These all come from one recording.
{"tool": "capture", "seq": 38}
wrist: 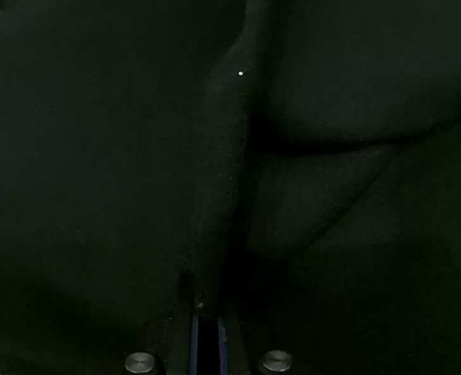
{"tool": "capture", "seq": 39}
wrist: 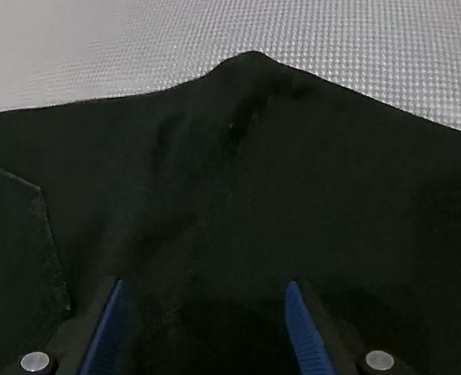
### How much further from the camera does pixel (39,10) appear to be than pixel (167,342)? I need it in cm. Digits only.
13

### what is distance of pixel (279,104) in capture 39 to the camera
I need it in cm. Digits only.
15

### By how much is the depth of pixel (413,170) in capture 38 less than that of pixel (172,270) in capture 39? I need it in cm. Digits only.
3

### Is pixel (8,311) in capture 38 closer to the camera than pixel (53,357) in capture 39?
nope

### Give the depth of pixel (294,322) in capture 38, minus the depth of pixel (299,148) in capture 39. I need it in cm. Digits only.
-3

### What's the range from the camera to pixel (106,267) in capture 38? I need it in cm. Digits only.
13

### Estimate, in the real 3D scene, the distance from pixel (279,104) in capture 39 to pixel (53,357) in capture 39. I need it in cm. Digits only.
12

